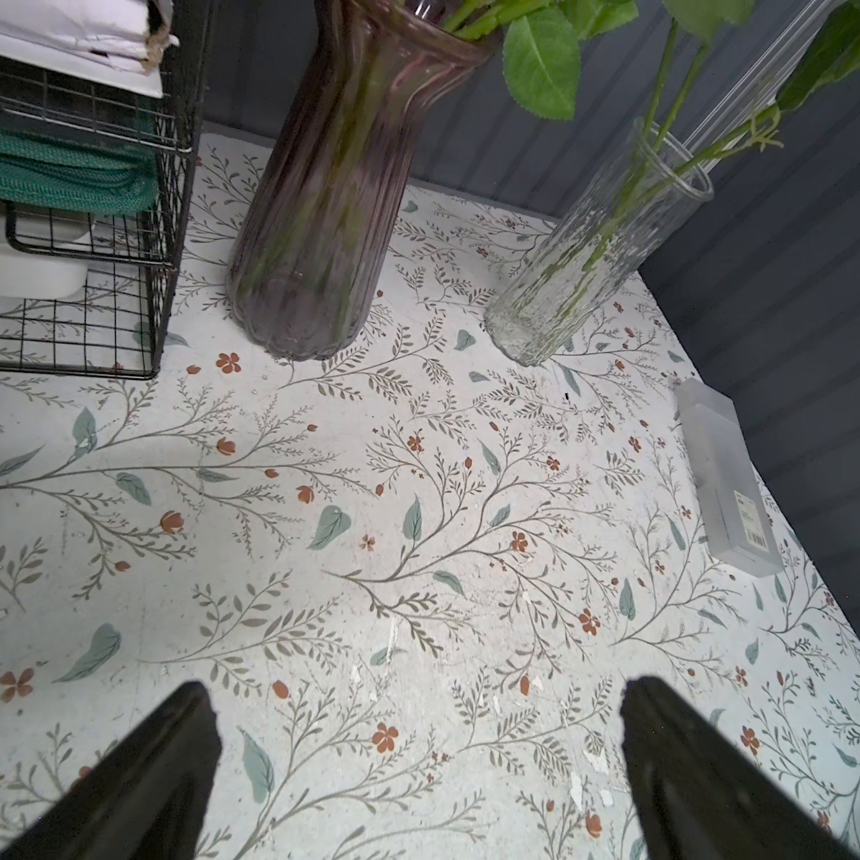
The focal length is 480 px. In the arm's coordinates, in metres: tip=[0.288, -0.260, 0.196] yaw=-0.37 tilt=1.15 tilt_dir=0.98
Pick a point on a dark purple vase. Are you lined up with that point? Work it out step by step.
Dark purple vase: pixel (384, 64)
Going straight down, the gripper lands at: (246, 764)
Gap right in the picture ~ -0.023 m, after correcting for the viewing angle (in raw pixels, the point is right of the landing spot)
Gap up in the picture ~ 0.230 m
Picture right, in the arm's axes = (cos(yaw), sin(yaw)) = (cos(-0.37), sin(-0.37)) = (0.932, -0.362)
Picture up, in the arm's axes = (-sin(yaw), cos(yaw)) = (0.362, 0.932)
Move = gap right * picture right + gap up * picture up = -0.023 * (0.932, -0.362) + 0.230 * (0.362, 0.932) = (0.062, 0.223) m
Goal = tip + move = (0.288, -0.260) + (0.062, 0.223) = (0.350, -0.037) m
Distance to move = sqrt(0.062**2 + 0.223**2) = 0.231 m
Lined up (within 0.02 m)? 0.231 >= 0.02, so no
